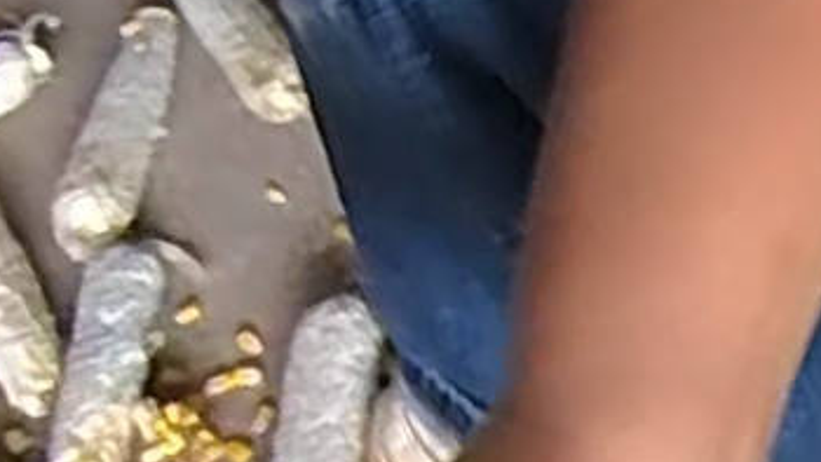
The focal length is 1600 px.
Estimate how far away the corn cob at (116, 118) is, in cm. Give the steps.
Edge pixels: (174, 12), (71, 260)
Real size ≈ 14.1 cm
Size in pixels = sqrt((174 - 71)^2 + (260 - 12)^2) = 269 px
Distance from the camera = focal length * real size / size in pixels = 1600 * 14.1 / 269 = 83.9 cm
